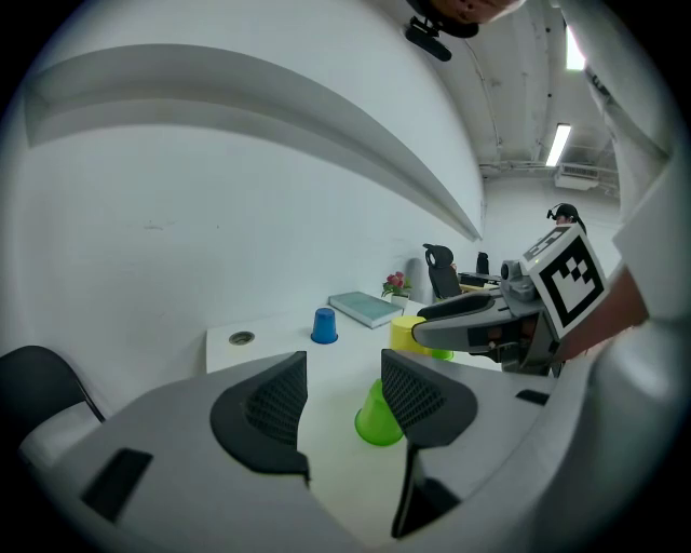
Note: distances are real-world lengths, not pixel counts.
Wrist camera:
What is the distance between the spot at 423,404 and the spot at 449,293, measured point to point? ~101.7 centimeters
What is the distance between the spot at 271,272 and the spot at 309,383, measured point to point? ~35.3 centimeters
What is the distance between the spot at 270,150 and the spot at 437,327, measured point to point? ~60.3 centimeters
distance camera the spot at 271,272 ~49.5 centimeters
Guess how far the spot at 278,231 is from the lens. ~48.5 centimeters
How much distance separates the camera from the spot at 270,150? ~40.8 centimeters
